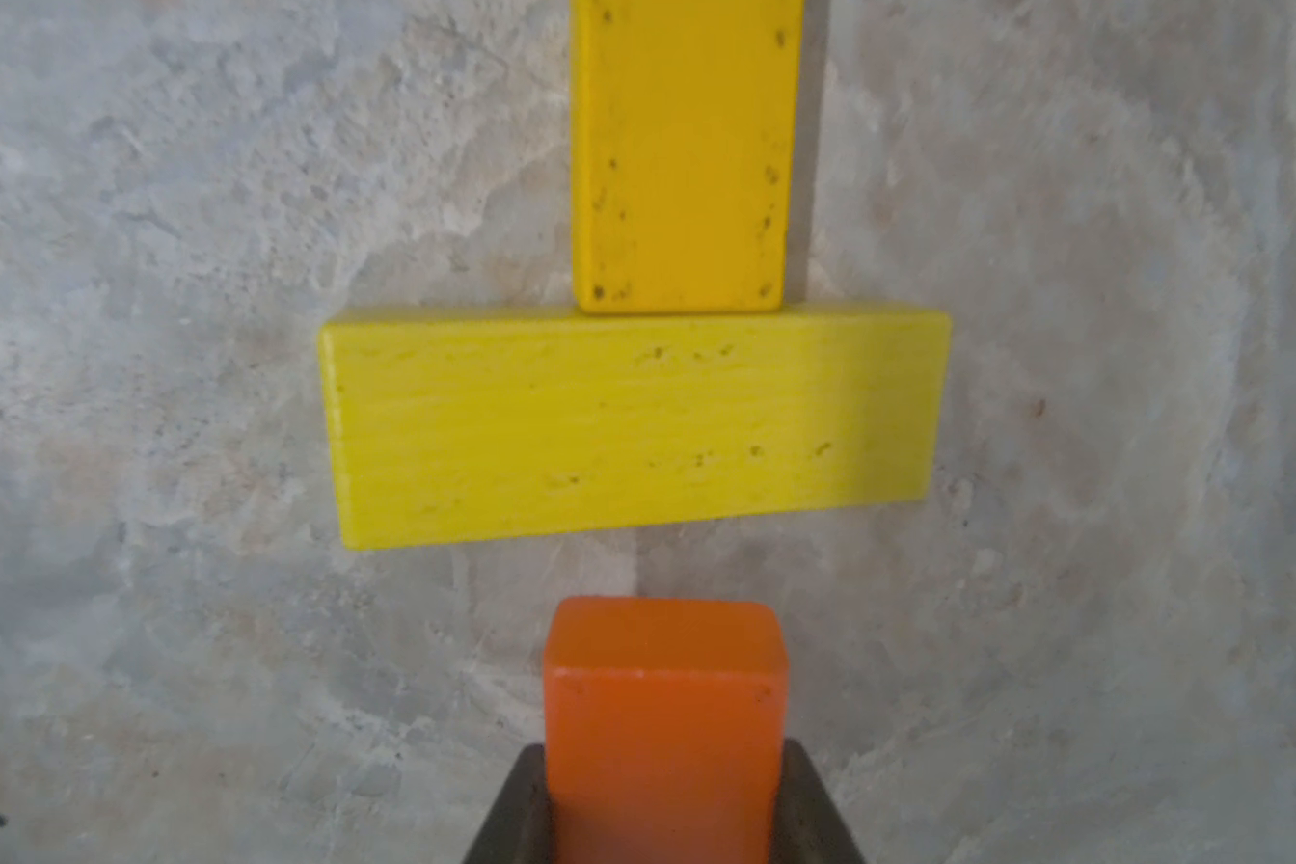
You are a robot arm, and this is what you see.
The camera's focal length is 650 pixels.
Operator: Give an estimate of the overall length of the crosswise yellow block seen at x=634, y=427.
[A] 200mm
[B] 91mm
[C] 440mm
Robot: [B] 91mm
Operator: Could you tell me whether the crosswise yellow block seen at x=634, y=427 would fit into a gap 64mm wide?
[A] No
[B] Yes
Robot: [B] Yes
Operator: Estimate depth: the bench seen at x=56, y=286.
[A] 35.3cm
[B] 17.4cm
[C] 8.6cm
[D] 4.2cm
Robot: [C] 8.6cm
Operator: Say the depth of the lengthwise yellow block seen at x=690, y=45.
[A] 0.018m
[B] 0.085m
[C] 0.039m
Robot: [B] 0.085m
